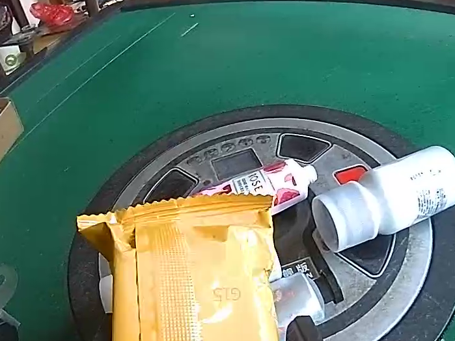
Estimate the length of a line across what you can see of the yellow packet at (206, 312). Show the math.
True size ≈ 4.2 cm
Opposite edges: (112, 323), (273, 305)
Size in the image = √((273 − 112)² + (323 − 305)²) = 162 px
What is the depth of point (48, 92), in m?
0.427
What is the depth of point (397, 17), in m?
0.390
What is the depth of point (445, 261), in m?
0.175
